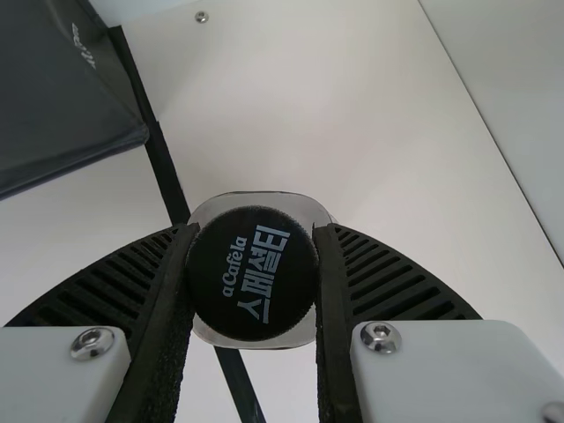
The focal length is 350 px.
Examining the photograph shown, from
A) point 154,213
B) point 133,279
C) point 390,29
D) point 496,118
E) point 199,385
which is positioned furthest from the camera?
point 390,29

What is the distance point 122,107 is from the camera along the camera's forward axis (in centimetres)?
27.2

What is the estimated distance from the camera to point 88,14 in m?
0.311

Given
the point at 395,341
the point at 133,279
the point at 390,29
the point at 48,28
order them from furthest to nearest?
1. the point at 390,29
2. the point at 48,28
3. the point at 133,279
4. the point at 395,341

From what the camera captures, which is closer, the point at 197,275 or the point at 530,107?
the point at 197,275

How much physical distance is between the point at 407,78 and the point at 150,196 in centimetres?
27.7

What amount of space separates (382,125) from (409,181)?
0.061m

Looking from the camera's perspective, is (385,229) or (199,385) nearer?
(199,385)

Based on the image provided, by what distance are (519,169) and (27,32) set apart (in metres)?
0.393

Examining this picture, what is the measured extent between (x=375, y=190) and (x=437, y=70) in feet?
0.488

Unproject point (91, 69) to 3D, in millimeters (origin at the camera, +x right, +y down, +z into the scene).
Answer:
(-123, -91, 219)

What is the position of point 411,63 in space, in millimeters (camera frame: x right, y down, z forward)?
(133, -151, 353)

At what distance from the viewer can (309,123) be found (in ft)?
1.094

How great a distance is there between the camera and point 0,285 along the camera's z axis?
0.951 ft

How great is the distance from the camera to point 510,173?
33.4cm

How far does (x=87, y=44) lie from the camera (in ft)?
0.950

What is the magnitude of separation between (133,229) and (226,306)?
242 millimetres

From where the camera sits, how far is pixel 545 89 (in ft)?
0.898

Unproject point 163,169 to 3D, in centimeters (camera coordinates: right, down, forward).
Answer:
(-10.9, -3.8, 31.7)

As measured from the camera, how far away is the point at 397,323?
66mm

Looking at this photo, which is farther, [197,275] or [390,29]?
[390,29]

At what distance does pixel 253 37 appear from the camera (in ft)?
1.151

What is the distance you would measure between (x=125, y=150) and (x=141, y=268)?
25.9 centimetres
